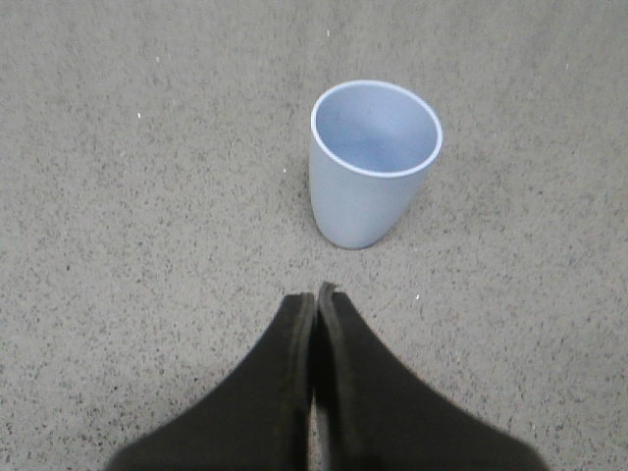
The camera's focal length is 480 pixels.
Query: From where the camera sits, does the point at 142,102 lie nearer than the point at 26,422? Yes or no?
Result: No
Query: Need depth of the point at 403,126 from the camera. Measure in cm. No need to be exact. Spell it out.
Result: Thirty-two centimetres
Query: From the camera, how far is the point at 520,238? Measure in cm. No need to be exact. Spell it out.
Result: Thirty-seven centimetres
Query: camera to the point at 218,18 distance pls
Measure in cm. No need to be exact. Spell it out.
Result: Fifty centimetres
Query: Given 20 centimetres, is the point at 190,331 nearer the camera than that? Yes or no?
Result: No
